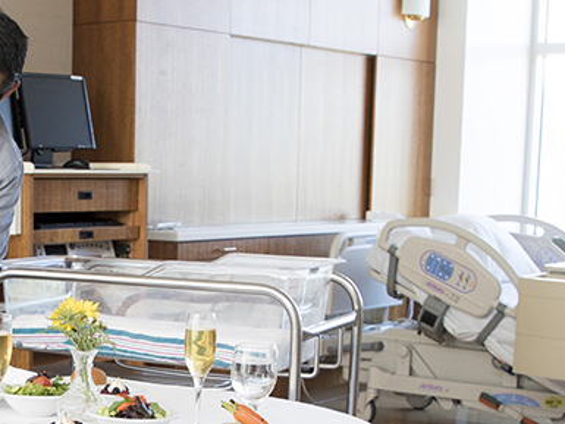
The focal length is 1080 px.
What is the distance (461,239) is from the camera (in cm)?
414

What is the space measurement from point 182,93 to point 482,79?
257 cm

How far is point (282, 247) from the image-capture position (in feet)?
17.5

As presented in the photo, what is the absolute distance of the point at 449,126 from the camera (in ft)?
22.3

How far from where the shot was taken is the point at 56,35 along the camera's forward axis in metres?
4.59

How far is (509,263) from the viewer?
4.06m

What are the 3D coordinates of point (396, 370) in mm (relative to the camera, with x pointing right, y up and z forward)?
(411, -594, 4227)

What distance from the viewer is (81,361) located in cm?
161

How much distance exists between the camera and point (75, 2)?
183 inches

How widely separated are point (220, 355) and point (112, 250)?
1.99 meters

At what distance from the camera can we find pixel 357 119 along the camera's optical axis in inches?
249

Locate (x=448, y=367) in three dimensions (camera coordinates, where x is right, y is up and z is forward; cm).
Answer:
(58, -56, 413)

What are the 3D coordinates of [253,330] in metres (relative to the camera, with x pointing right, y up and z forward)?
(-0.07, -0.26, 2.39)

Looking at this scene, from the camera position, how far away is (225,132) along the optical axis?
204 inches

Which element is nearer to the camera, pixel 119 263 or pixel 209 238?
pixel 119 263

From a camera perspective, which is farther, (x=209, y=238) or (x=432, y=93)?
(x=432, y=93)

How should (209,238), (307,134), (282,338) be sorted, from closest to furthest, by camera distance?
(282,338)
(209,238)
(307,134)

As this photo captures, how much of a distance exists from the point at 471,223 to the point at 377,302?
1261 millimetres

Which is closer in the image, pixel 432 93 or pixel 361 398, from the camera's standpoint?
pixel 361 398

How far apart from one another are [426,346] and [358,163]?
238 cm

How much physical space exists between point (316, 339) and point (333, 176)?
3614mm

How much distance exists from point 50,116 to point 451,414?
7.33ft

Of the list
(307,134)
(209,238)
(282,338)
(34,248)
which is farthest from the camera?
(307,134)
